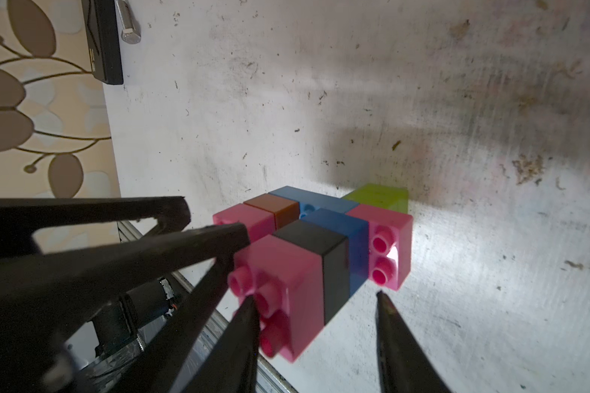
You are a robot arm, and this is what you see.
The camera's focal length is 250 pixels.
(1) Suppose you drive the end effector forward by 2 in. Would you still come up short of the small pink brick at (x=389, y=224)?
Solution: No.
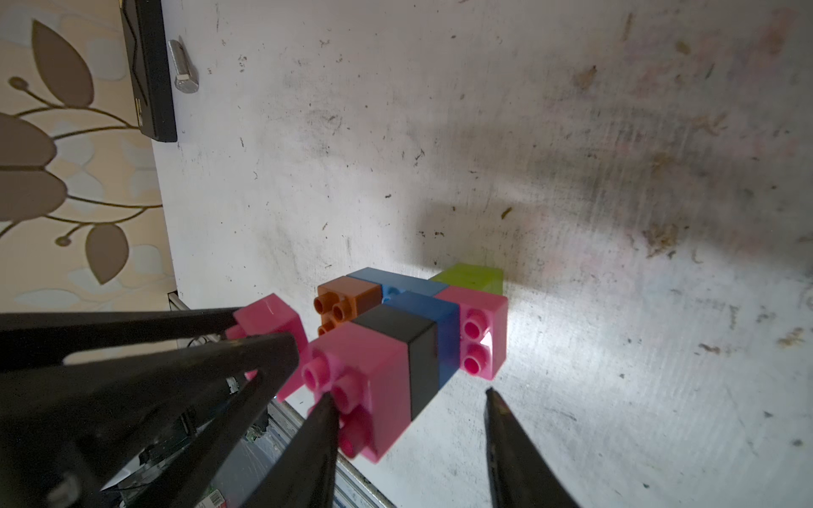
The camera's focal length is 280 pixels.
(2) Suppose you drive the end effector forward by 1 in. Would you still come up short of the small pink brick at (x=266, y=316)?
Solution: Yes.
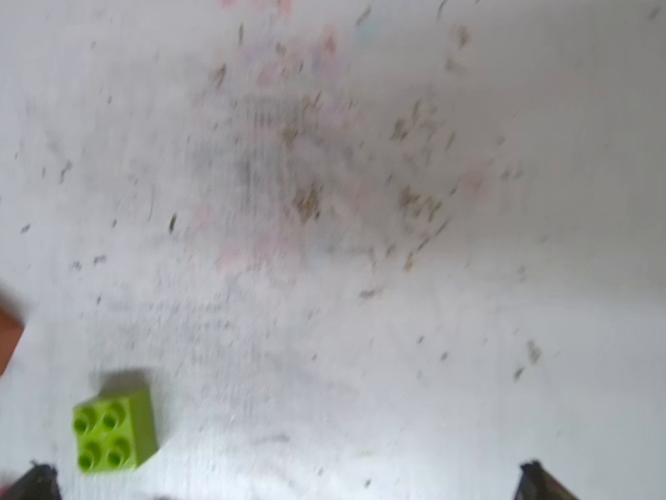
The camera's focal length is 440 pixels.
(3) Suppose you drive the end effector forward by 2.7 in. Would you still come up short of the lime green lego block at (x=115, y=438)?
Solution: Yes.
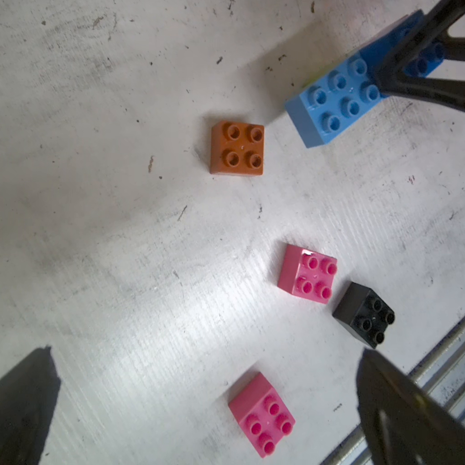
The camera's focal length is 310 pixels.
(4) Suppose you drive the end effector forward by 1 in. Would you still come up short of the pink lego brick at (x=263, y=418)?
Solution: Yes.
